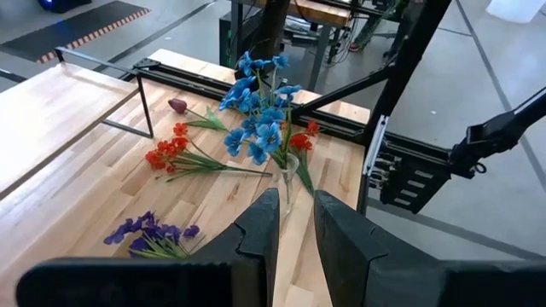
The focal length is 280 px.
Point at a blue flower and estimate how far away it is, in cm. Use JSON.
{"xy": [268, 141], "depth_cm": 32.4}
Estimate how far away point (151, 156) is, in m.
0.628
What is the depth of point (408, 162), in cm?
74.7
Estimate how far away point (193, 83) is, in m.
0.851
